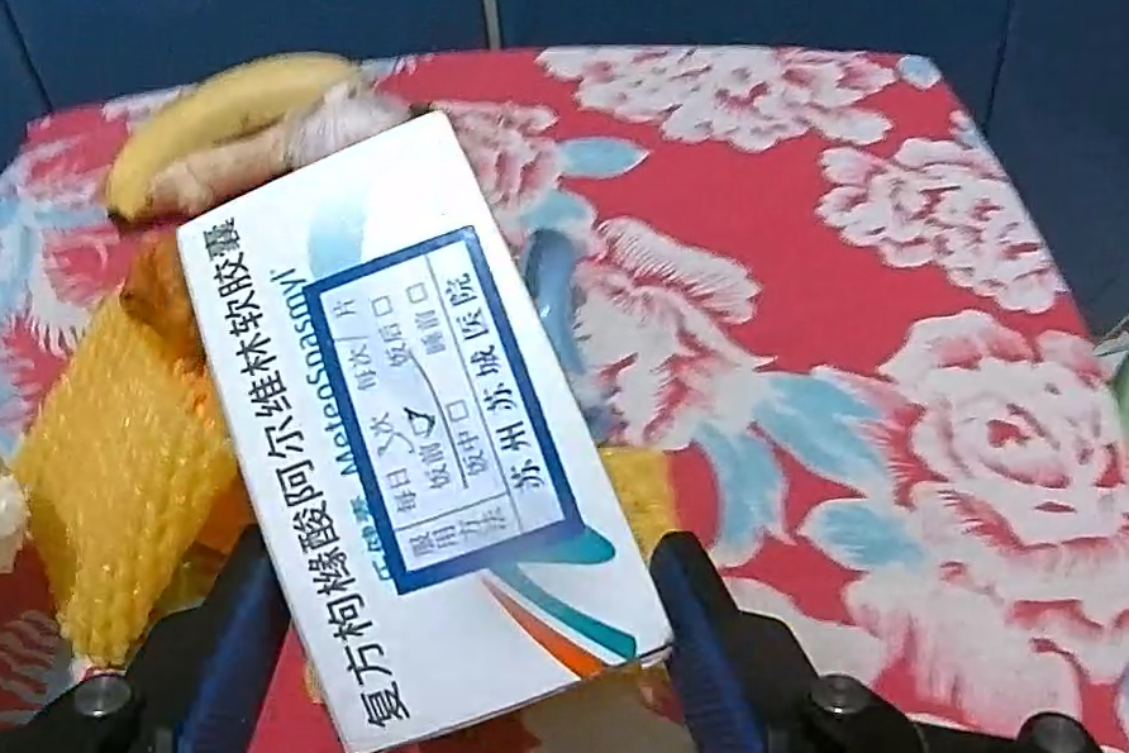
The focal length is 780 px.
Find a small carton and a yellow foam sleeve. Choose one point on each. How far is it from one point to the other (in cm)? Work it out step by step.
Small carton: pixel (441, 520), depth ≈ 10.6 cm
Yellow foam sleeve: pixel (124, 463), depth ≈ 18.3 cm
Gap in the image plane ≈ 8.5 cm
Depth gap = 18.3 − 10.6 = 7.7 cm
Total distance = √(gap in the image plane² + depth gap²) = √(8.5² + 7.7²) = 11.5 cm
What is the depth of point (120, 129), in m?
0.437
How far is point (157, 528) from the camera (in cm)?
17.3
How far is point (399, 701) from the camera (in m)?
0.100
